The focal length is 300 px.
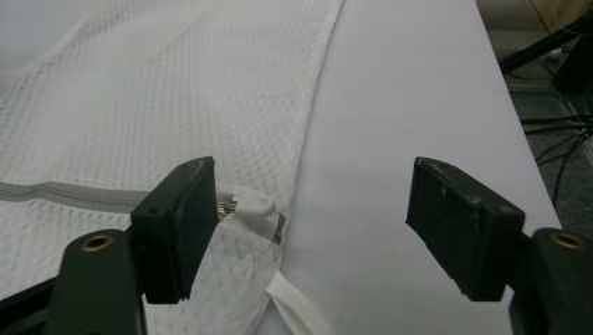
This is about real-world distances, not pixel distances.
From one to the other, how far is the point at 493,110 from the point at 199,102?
21.1 centimetres

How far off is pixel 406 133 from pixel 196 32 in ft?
0.803

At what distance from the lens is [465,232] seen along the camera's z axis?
76 mm

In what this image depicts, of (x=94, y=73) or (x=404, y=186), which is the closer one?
(x=404, y=186)

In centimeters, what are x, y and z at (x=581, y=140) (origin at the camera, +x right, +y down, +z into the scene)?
(99.5, -9.8, 104.9)

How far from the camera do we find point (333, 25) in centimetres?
29.4

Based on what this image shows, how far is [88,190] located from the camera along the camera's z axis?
0.609ft

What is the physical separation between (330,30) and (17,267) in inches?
11.37

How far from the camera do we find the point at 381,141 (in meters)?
0.192

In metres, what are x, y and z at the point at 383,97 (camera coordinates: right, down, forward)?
(0.064, -0.052, 0.219)

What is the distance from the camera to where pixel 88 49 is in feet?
1.055

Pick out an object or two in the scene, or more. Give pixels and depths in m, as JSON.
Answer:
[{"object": "white strap", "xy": [297, 307], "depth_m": 0.133}, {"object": "zipper", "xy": [63, 193], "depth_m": 0.189}]

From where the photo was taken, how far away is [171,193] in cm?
7.9

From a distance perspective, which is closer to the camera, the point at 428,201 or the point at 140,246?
the point at 140,246

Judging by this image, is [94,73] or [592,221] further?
[592,221]

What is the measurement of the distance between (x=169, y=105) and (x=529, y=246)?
0.794ft

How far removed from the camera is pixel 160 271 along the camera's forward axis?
0.072 m

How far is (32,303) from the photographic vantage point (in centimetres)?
6.1
